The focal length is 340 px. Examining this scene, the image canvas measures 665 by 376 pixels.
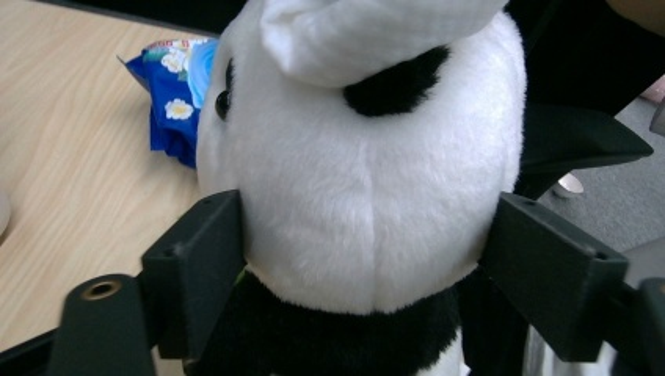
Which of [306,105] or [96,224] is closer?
[306,105]

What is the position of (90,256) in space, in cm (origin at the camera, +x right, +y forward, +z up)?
(-16.7, 23.3, -4.8)

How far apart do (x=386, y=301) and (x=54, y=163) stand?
0.30 m

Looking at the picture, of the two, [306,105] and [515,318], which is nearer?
[306,105]

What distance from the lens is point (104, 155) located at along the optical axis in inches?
11.29

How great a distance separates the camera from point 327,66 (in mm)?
68

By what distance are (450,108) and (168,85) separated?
0.828 ft

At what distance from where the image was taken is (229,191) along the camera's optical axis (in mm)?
88

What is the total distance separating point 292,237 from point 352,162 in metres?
0.03

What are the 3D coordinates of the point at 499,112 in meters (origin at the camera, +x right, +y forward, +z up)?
(0.046, 0.092, 0.021)

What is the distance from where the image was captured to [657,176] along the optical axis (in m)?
1.60

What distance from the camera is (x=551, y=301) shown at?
0.07 metres

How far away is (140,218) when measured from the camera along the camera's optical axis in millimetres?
257

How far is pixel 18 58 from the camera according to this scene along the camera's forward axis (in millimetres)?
341

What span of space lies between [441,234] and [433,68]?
42mm

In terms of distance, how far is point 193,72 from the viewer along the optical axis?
28.4cm

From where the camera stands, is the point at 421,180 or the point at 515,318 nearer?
the point at 421,180
